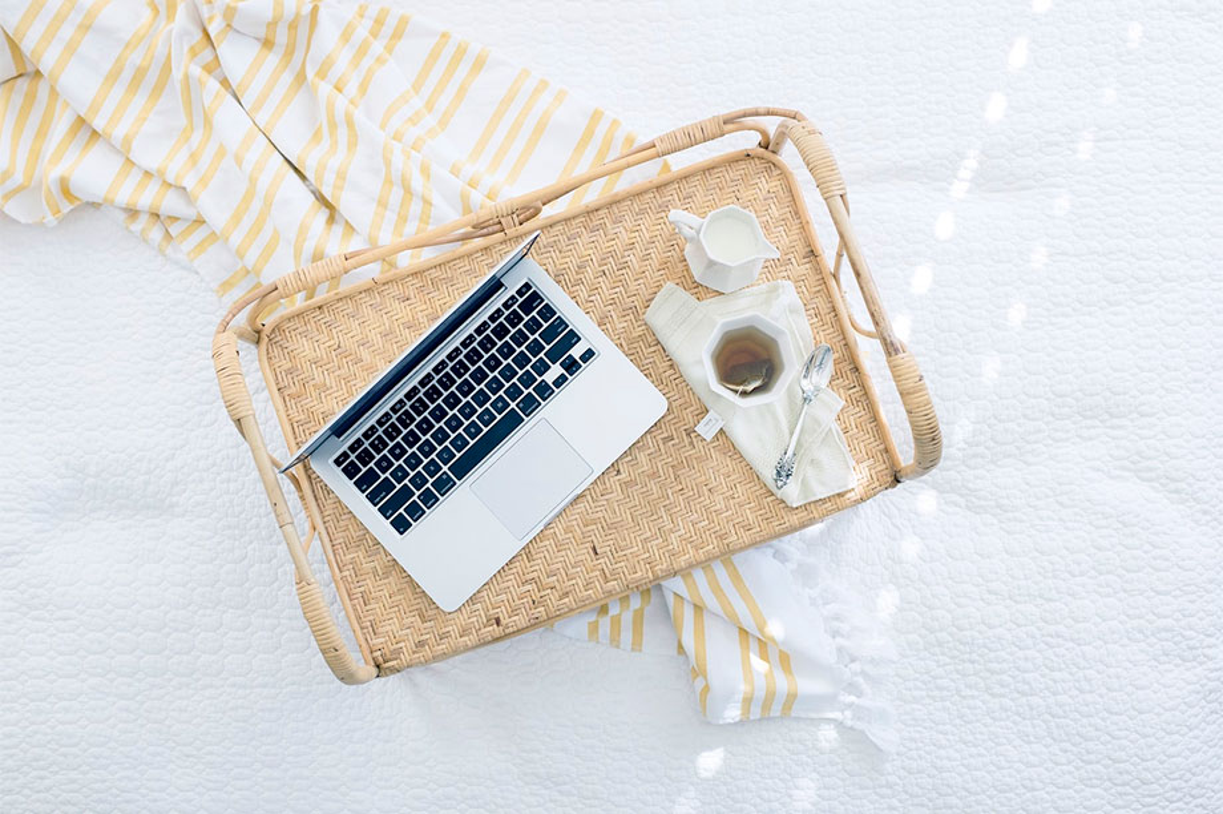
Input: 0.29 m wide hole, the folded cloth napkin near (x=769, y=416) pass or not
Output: yes
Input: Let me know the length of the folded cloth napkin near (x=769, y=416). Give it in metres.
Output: 0.28
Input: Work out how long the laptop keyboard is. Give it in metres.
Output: 0.28
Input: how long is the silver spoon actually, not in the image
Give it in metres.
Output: 0.15
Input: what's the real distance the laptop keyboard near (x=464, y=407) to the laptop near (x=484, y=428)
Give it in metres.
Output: 0.03
